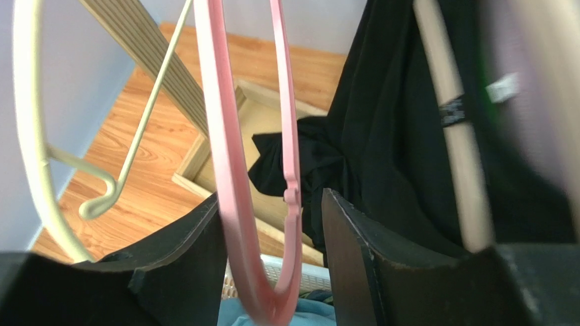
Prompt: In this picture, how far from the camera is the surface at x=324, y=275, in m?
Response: Estimated at 0.434 m.

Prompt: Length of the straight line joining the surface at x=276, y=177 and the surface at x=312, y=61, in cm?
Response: My estimate is 27.2 cm.

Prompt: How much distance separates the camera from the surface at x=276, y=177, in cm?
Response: Depth: 56.6 cm.

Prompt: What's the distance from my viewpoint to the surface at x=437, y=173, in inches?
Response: I'd estimate 9.6 in.

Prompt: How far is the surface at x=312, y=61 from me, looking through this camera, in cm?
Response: It's 67.4 cm away.

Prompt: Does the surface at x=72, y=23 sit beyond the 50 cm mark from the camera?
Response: yes

